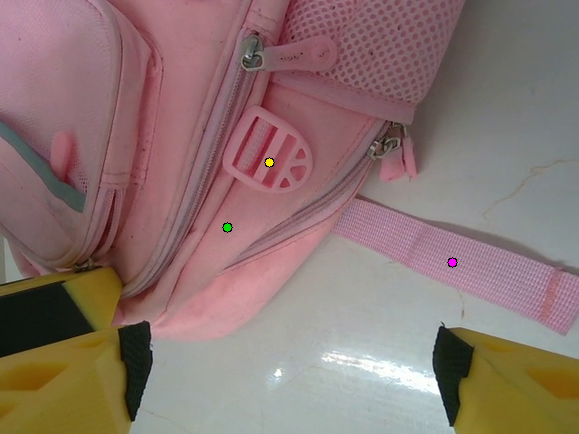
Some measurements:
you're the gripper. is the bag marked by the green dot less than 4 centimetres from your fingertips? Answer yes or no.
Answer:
No
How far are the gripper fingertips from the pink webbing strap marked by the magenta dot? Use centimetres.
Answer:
11.8
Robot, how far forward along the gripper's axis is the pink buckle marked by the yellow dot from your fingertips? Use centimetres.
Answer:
8.5
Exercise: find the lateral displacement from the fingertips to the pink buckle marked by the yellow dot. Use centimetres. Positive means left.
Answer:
1.1
